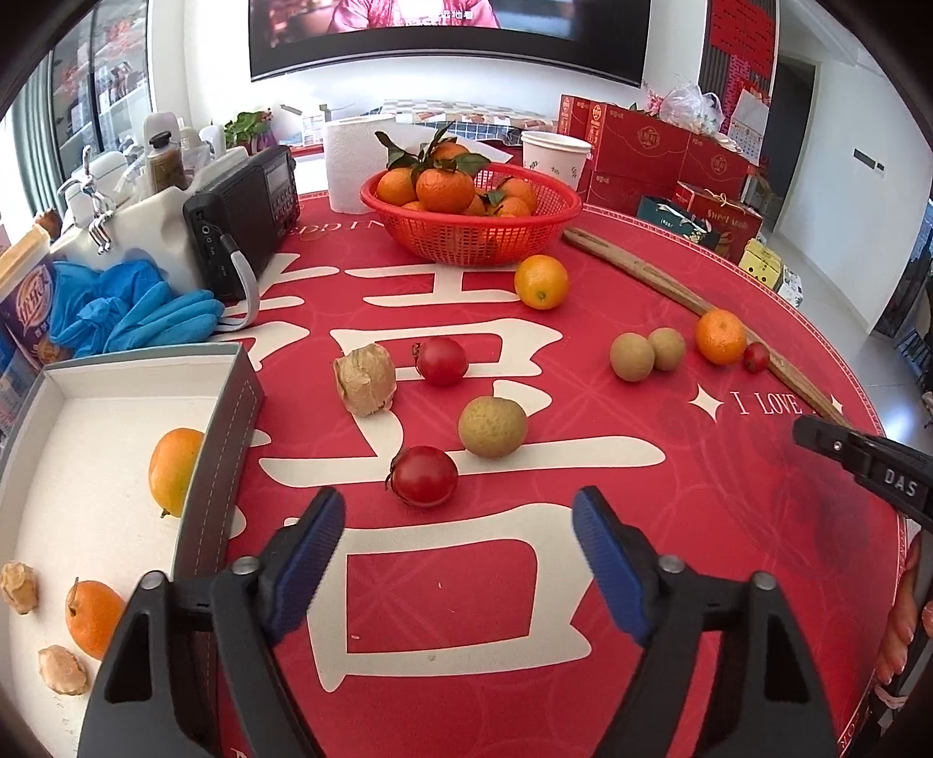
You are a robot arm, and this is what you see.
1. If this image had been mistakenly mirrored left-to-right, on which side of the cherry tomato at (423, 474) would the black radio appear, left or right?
right
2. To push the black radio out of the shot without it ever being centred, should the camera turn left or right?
right
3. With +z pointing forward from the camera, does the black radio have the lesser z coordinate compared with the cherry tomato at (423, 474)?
no
